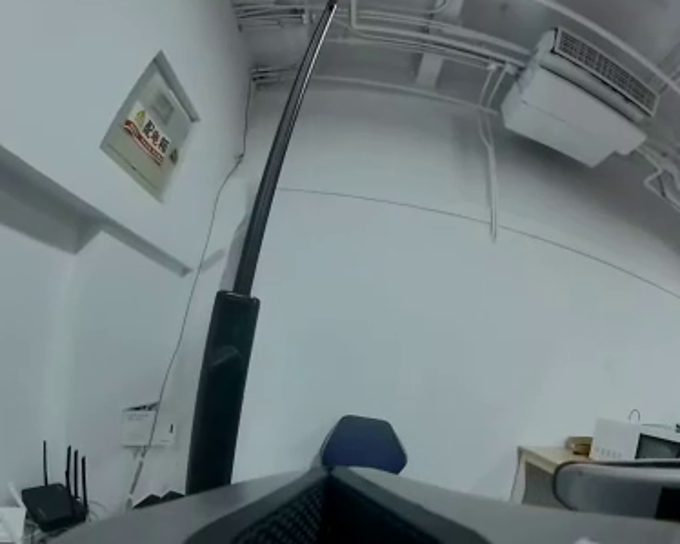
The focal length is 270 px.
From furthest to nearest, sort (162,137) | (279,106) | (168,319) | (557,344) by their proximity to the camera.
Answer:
(279,106) > (557,344) > (168,319) > (162,137)

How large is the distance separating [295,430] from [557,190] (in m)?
2.683

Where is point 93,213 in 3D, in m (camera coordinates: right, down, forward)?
(-0.903, -0.264, 0.834)

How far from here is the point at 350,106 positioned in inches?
82.63

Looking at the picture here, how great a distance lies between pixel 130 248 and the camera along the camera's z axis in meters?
1.095

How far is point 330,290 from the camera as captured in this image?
1656 millimetres

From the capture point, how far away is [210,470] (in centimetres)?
16.8

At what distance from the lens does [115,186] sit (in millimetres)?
899

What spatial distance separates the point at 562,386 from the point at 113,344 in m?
2.684

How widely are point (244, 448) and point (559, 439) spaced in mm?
2150

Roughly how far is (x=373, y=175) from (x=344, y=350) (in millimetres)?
1196

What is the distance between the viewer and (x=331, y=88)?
2156 mm

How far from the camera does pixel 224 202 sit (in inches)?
70.62

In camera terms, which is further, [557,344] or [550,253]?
[550,253]

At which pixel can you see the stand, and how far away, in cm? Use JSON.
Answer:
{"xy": [240, 302], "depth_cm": 21.2}

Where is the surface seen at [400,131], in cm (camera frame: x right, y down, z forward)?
(45.3, -107.2, 203.8)

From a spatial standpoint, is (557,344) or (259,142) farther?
(259,142)

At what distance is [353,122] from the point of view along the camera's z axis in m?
2.050
